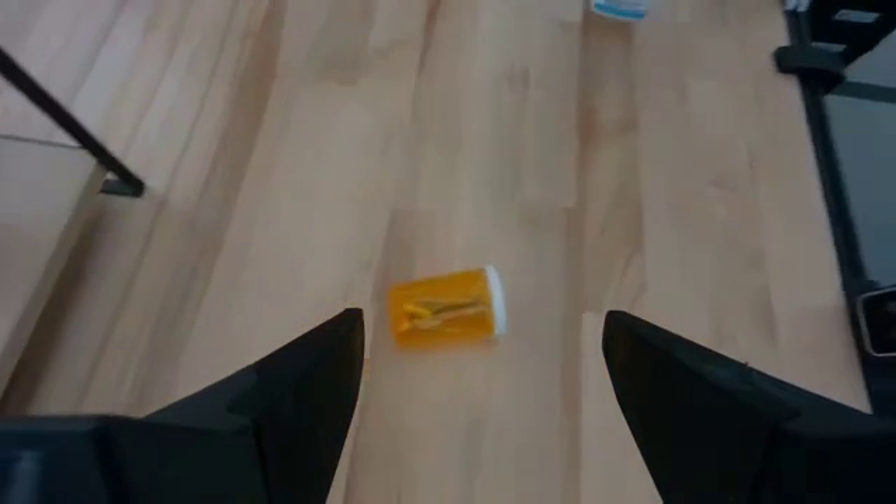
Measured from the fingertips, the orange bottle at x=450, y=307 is 15.9 cm away.
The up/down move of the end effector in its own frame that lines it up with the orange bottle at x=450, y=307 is 6.4 cm down.
